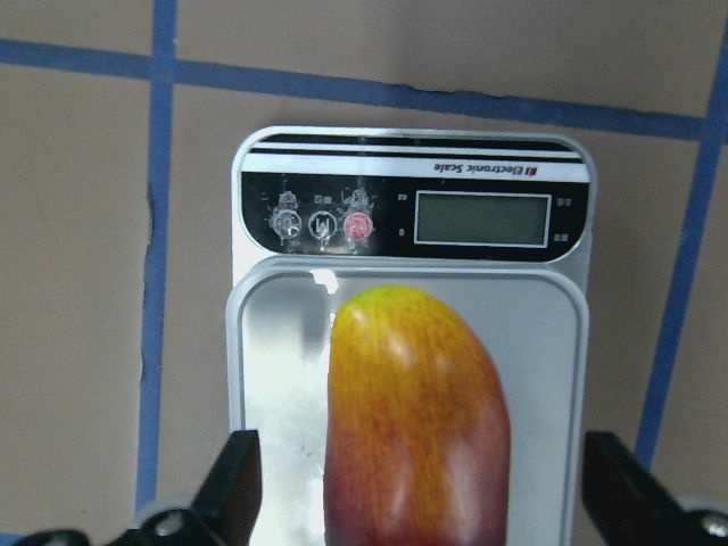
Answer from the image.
**Question:** Treated as a south-up map, would the display lie to the south of the mango?
**Answer:** yes

**Question:** In a per-half count of items, which half's total, left or right, does the display not add to?
**Answer:** left

**Question:** If you stood in front of the camera looking at it, would the display be on your right?
**Answer:** no

